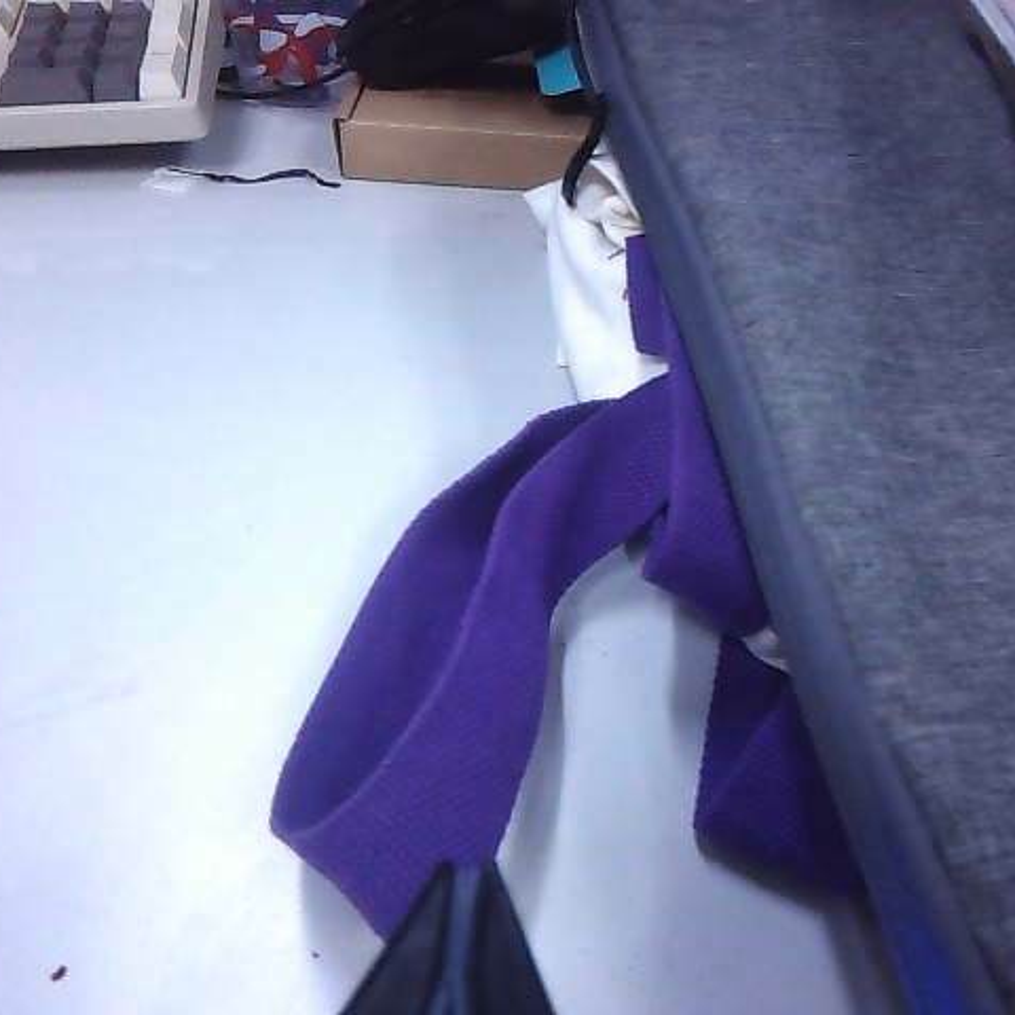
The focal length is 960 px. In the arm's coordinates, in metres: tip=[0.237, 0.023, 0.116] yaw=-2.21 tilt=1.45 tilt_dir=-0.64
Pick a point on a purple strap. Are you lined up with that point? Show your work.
Purple strap: at (478, 635)
Spot straight below the gripper: below the picture
Error right in the picture ~ -0.008 m
Error up in the picture ~ 0.099 m
Picture right, in the arm's axes = (cos(yaw), sin(yaw)) = (cos(-2.21), sin(-2.21)) = (-0.597, -0.803)
Picture up, in the arm's axes = (-sin(yaw), cos(yaw)) = (0.803, -0.597)
Move = error right * picture right + error up * picture up = -0.008 * (-0.597, -0.803) + 0.099 * (0.803, -0.597) = (0.084, -0.053) m
New position = tip + move = (0.237, 0.023) + (0.084, -0.053) = (0.321, -0.030) m
Length of the move = sqrt(0.084**2 + (-0.053)**2) = 0.099 m
Lined up (within 0.02 m)? 0.099 >= 0.02, so no
